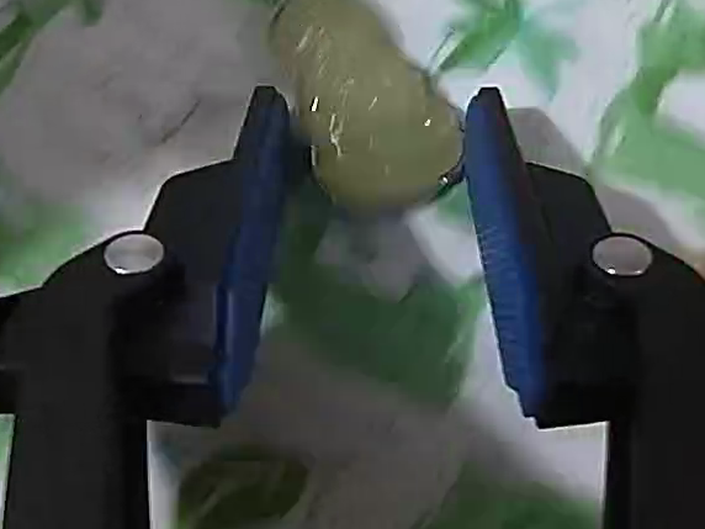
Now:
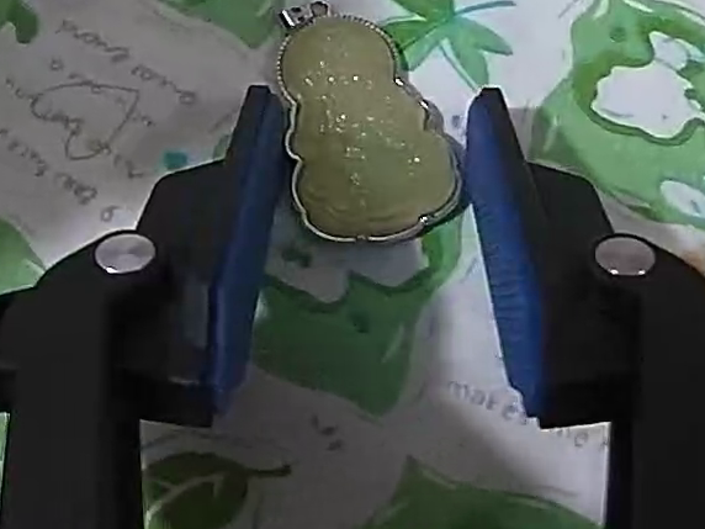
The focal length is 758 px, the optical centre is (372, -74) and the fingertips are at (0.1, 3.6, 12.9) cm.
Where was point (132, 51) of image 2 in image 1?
[200, 39]
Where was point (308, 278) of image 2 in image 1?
[374, 272]
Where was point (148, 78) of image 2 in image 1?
[217, 67]
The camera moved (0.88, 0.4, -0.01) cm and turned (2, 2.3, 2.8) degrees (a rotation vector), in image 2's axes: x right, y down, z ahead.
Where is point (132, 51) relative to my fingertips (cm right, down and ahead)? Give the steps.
Same point in image 1: (200, 39)
Lens distortion: too large to triangulate
Depth: about 13.5 cm
Right of the camera: about -4.5 cm
Down from the camera: about 2.3 cm
From the fingertips = (right, down, depth) - fingertips = (-4.5, 2.3, 13.5) - (0.1, 3.6, 12.9) = (-4.6, -1.3, 0.6) cm
Between the fingers? maybe
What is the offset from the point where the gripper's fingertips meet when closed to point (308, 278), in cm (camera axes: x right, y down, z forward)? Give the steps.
Same point in image 1: (374, 272)
Lens distortion: too large to triangulate
Depth: about 10.9 cm
Right of the camera: about -1.0 cm
Down from the camera: about 5.5 cm
From the fingertips = (right, down, depth) - fingertips = (-1.0, 5.5, 10.9) - (0.1, 3.6, 12.9) = (-1.1, 1.9, -2.0) cm
Between the fingers? maybe
